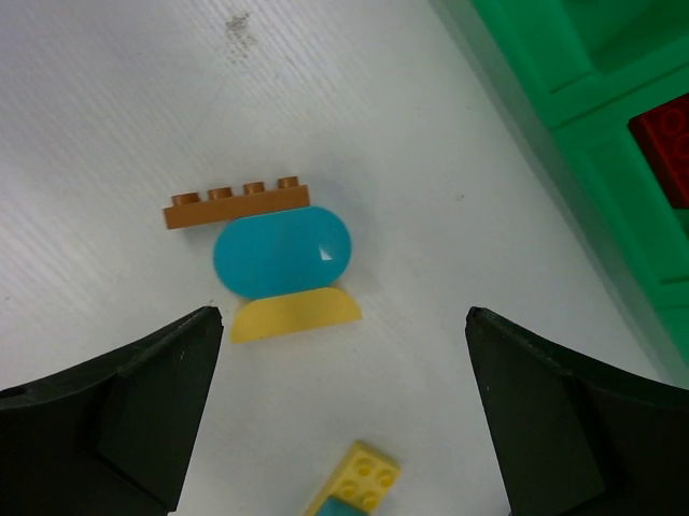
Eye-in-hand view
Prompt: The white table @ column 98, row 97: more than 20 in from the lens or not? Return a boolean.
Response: False

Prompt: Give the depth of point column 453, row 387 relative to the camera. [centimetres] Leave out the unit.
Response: 25.4

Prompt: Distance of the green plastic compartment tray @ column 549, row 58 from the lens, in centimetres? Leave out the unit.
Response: 18.9

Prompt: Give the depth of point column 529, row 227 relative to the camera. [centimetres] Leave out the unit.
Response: 24.4

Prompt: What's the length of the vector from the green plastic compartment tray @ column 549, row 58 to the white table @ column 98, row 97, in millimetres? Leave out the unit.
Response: 207

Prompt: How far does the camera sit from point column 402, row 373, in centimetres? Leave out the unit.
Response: 24.7

